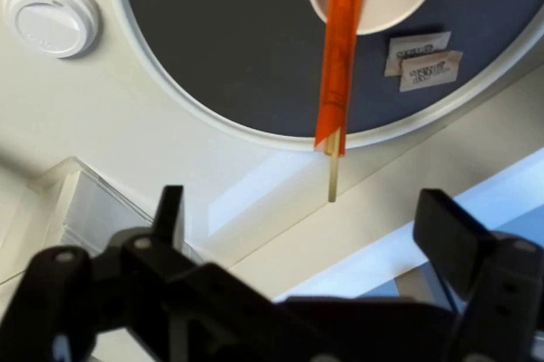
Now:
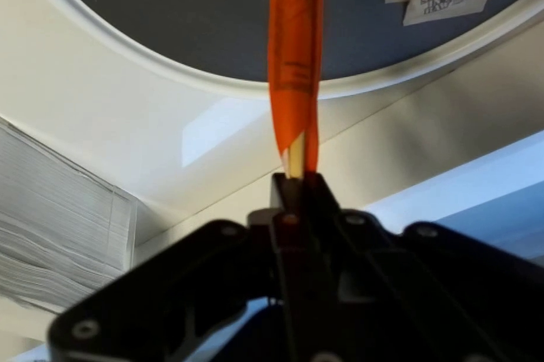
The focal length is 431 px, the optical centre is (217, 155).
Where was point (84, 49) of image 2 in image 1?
[167, 116]
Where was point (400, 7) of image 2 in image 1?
[395, 79]
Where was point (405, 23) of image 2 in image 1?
[401, 89]
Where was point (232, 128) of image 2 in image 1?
[273, 179]
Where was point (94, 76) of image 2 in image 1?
[170, 136]
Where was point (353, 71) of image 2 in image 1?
[366, 127]
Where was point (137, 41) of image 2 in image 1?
[208, 107]
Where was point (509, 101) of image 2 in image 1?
[487, 146]
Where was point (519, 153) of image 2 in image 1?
[501, 185]
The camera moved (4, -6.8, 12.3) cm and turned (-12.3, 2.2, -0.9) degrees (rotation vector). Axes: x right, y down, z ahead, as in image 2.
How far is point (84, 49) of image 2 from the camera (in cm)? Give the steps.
Same point in image 1: (167, 116)
Lens distortion: small
With the camera's turn undone = (167, 116) rotated by (12.3, -2.2, 0.9) degrees = (149, 18)
Disparity in x = 149 - 84 = 65 px
Pixels from centre = 149 - 217 = -68 px
Depth = (focal length * move right - pixels from centre * move ahead) / disparity = (431 * 4 - (-68) * 12.3) / 65 = (1724 - (-836.4)) / 65 = 2560.4 / 65 = 39.4 cm
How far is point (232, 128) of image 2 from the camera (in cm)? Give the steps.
Same point in image 1: (273, 179)
Lens distortion: small
With the camera's turn undone = (273, 179) rotated by (12.3, -2.2, 0.9) degrees = (257, 87)
Disparity in y = 87 - 128 = -41 px
Pixels from centre = 87 - 155 = -68 px
Depth = (focal length * move down - pixels from centre * move ahead) / disparity = (431 * (-6.8) - (-68) * 12.3) / (-41) = (-2930.8 - (-836.4)) / (-41) = -2094.4 / (-41) = 51.1 cm
